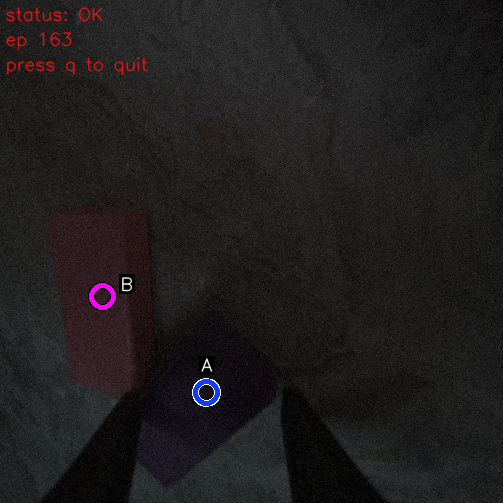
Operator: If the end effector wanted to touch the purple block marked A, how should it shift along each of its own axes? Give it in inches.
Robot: Left: 0.1 in, up: 0.5 in, back: 0.2 in
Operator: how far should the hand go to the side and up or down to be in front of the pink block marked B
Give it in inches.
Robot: Left: 1.4 in, up: 1.4 in
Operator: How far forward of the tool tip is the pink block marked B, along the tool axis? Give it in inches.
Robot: Around 0.4 in
